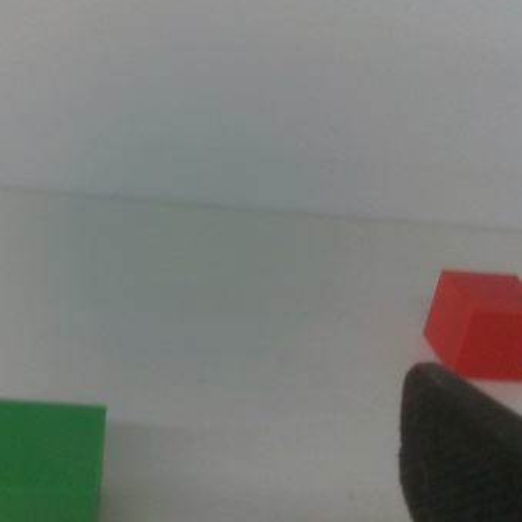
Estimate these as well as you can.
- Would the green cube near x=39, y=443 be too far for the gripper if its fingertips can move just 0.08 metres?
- Yes
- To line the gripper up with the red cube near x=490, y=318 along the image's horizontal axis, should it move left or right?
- Right
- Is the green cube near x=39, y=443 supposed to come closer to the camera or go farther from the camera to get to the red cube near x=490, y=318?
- Farther
